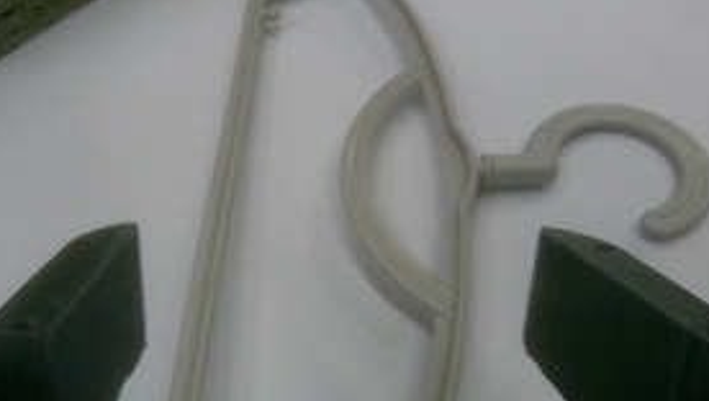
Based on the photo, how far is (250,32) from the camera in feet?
0.963

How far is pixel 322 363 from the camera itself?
0.625 ft

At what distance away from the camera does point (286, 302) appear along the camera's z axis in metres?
0.205

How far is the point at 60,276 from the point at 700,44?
278mm

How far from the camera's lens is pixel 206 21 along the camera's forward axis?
310 millimetres

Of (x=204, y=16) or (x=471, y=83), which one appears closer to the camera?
(x=471, y=83)

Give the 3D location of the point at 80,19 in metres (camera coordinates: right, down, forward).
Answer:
(-0.167, -0.111, 0.325)

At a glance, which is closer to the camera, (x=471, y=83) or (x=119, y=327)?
(x=119, y=327)

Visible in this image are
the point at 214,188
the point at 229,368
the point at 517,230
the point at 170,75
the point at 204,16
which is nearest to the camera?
the point at 229,368

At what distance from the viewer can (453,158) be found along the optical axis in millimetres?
230

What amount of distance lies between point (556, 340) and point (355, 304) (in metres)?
0.113

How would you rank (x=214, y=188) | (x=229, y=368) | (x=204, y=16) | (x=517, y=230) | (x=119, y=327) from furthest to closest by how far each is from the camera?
(x=204, y=16) → (x=214, y=188) → (x=517, y=230) → (x=229, y=368) → (x=119, y=327)

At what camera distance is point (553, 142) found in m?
0.230

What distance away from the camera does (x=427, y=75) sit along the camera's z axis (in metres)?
0.256

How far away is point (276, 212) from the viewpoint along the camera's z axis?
23.0cm

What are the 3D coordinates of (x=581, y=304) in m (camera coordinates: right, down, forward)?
(0.034, 0.016, 0.089)

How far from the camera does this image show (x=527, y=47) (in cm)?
27.2

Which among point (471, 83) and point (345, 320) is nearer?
point (345, 320)

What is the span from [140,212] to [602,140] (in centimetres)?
19.4

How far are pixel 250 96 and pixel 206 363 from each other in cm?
13.4

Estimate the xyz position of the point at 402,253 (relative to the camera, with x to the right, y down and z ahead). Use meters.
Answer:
(0.016, 0.019, 0.206)

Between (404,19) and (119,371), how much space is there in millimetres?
241

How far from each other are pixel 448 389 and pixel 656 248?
90 mm
